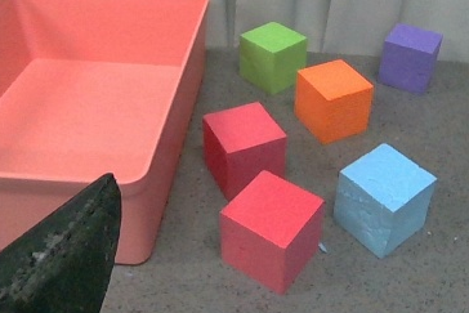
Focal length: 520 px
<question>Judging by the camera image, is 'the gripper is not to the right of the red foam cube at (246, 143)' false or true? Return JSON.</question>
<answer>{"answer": "false"}</answer>
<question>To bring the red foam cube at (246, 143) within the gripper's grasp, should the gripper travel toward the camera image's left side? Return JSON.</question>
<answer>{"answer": "yes"}</answer>
